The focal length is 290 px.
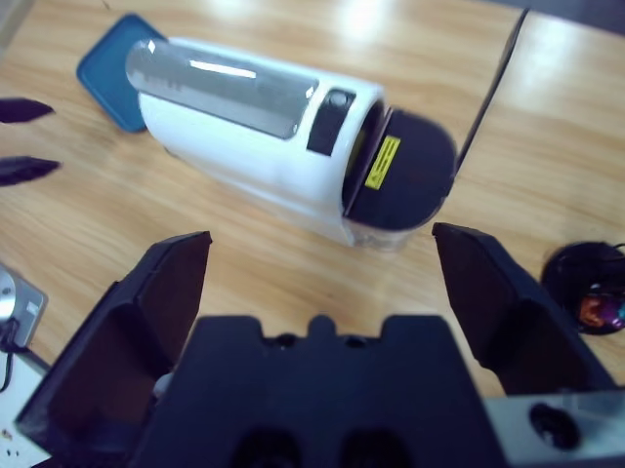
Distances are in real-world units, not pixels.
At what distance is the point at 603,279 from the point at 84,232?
0.75 m

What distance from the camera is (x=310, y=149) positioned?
20.2 centimetres

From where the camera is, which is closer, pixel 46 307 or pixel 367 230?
pixel 367 230

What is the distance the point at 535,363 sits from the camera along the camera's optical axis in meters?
0.07

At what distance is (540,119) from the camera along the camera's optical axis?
1.255ft

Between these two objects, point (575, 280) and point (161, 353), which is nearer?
point (161, 353)

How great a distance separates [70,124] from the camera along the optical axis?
540 millimetres

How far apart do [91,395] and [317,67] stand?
1.689 feet

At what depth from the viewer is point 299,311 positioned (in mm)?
404

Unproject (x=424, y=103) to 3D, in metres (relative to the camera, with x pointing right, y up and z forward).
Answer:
(0.149, 0.207, 0.417)

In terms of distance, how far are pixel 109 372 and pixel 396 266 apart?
0.36 metres

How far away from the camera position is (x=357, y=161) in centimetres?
24.4

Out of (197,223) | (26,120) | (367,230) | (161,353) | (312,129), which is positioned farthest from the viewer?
(197,223)

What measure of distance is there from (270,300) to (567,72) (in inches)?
20.47

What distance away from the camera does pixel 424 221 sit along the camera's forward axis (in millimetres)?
228

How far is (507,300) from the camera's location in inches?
2.94

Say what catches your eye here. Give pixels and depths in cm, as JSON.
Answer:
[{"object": "white coffee machine", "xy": [254, 145], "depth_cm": 22.0}, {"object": "black capsule stand", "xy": [586, 283], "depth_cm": 33.0}]

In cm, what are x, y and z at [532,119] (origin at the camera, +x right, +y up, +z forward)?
(28.4, 17.2, 38.4)
